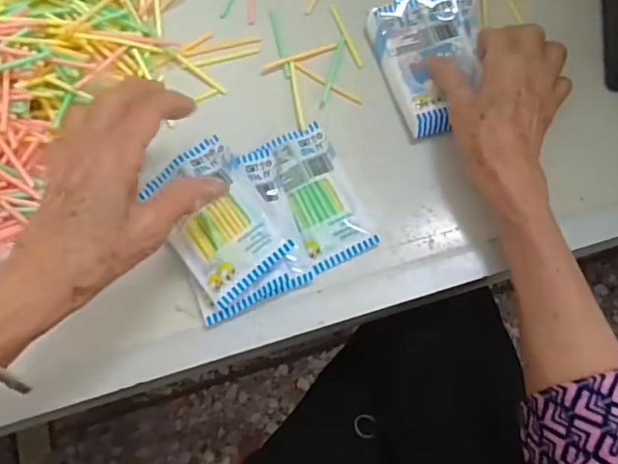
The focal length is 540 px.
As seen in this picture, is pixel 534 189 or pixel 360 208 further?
pixel 360 208

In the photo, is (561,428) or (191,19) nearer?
(561,428)

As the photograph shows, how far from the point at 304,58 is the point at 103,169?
0.20 metres

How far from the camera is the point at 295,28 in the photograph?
434 mm

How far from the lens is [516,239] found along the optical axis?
33.4 centimetres

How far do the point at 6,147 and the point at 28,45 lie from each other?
78 mm

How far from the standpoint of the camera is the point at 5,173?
1.279 feet

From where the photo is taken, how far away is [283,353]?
99.5 centimetres

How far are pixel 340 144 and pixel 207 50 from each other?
0.13 metres

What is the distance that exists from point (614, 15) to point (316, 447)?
0.43 m

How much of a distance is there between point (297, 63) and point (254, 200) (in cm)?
12.6

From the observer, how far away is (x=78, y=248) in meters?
0.26

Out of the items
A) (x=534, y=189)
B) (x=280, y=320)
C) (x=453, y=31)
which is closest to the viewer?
(x=534, y=189)

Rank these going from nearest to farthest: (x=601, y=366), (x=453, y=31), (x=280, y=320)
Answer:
(x=601, y=366) → (x=280, y=320) → (x=453, y=31)

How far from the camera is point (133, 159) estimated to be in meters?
0.29

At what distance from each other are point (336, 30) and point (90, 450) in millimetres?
869

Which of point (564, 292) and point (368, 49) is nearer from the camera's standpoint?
point (564, 292)

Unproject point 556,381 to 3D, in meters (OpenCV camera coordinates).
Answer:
(0.149, 0.089, 0.310)

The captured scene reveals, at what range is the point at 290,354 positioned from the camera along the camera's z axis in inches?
39.08

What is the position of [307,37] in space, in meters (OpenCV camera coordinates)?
(0.000, -0.156, 0.431)

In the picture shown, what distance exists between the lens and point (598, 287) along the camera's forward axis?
3.271 ft

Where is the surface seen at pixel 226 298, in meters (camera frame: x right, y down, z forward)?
(-0.053, 0.043, 0.357)

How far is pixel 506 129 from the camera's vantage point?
1.089 feet
